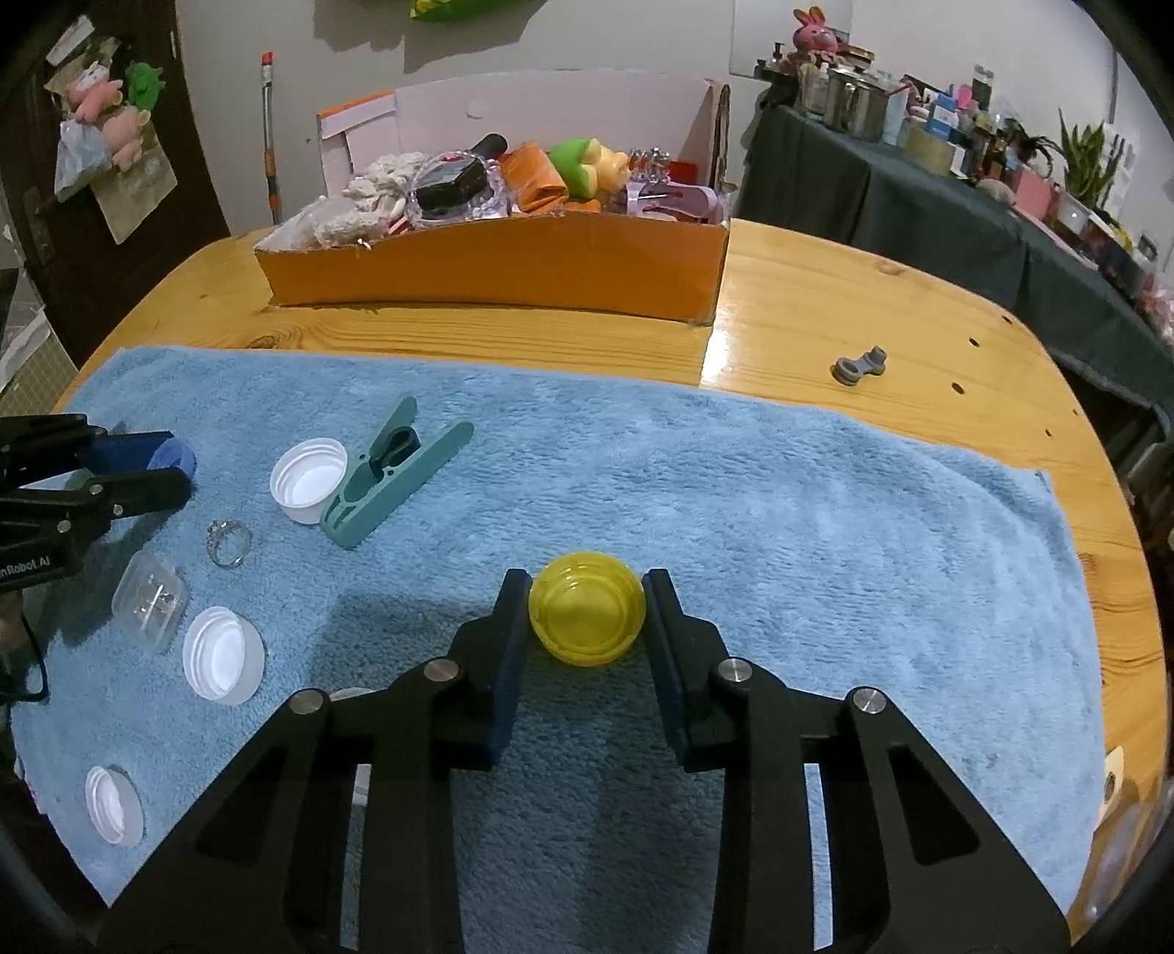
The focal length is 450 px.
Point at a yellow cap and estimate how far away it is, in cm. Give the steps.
Pixel: (585, 601)
Endpoints: (538, 576), (634, 640)
Size in the image = sqrt((634 - 538)^2 + (640 - 576)^2) = 115 px
Physical size ≈ 2.9 cm
Depth = focal length * physical size / size in the image = 450 * 2.9 / 115 = 11.3 cm
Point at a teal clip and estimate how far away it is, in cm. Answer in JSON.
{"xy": [385, 475], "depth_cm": 13.8}
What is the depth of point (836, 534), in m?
0.14
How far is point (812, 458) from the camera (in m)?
0.15
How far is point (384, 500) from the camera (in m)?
0.14
